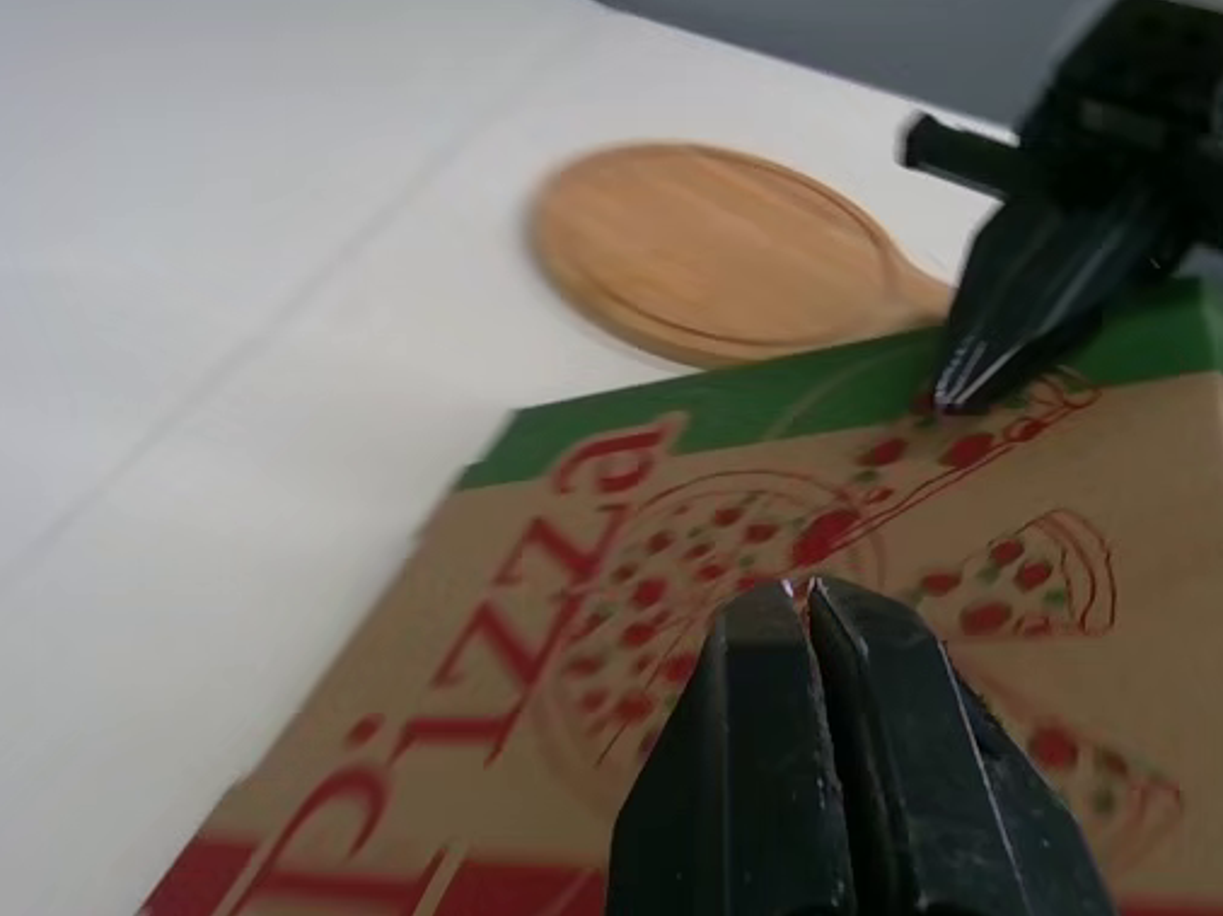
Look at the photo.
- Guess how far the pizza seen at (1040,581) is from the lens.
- 159mm
